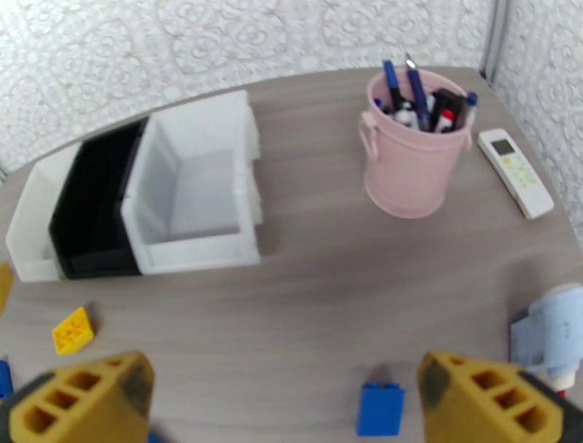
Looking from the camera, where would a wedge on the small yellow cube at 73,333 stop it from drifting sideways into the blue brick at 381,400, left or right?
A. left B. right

B

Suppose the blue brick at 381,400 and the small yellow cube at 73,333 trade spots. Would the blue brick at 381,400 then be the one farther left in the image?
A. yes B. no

A

